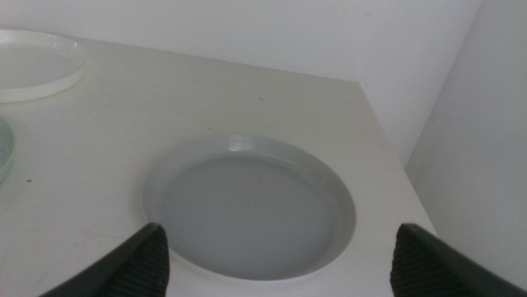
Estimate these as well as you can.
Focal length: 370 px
The lateral shift required before the jaws line up with the grey-blue bowl at (246, 205) is 0.02 m left.
In camera coordinates, the grey-blue bowl at (246, 205) has a depth of 0.34 m.
